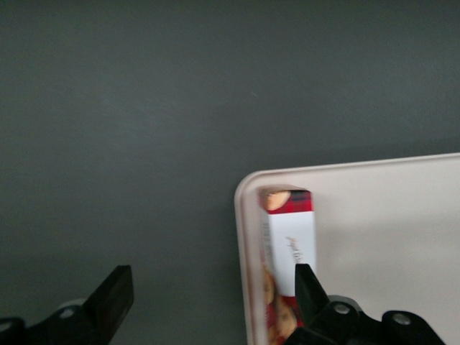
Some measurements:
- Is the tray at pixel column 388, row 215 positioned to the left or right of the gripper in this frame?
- Right
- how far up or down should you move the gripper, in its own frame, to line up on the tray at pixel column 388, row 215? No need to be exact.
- 3 cm down
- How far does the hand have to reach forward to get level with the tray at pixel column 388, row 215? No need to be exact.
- Roughly 18 cm
